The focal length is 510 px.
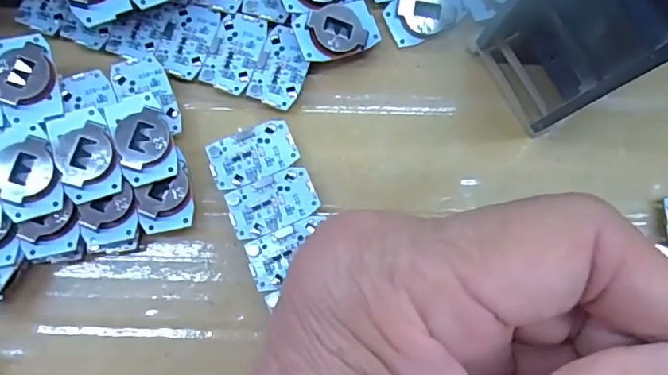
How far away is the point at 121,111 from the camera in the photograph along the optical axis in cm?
16.9

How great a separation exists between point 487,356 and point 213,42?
138 millimetres

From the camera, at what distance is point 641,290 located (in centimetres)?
9.3

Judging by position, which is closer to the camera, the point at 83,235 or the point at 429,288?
the point at 429,288

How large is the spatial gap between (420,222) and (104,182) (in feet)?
0.365

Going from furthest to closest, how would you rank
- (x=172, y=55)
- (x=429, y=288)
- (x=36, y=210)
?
(x=172, y=55) > (x=36, y=210) > (x=429, y=288)

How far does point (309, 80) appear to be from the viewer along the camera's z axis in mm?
185

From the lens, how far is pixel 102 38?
185 mm

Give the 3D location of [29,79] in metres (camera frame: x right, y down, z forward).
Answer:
(-0.097, -0.035, 0.163)

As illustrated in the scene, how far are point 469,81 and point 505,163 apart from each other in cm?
3.2

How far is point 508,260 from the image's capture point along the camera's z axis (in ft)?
0.304

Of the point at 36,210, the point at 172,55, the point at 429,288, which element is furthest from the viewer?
the point at 172,55

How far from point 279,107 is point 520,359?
0.363 feet

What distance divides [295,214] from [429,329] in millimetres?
88

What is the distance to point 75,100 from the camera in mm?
170

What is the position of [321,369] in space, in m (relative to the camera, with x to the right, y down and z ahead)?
(-0.002, 0.031, 0.087)

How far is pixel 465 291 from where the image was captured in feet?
0.296

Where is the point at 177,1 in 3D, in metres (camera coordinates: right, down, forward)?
(-0.057, -0.068, 0.186)

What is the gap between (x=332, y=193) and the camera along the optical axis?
6.89 inches

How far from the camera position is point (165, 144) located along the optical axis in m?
0.167

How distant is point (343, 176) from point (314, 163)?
11 mm

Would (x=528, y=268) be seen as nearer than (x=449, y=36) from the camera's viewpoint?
Yes
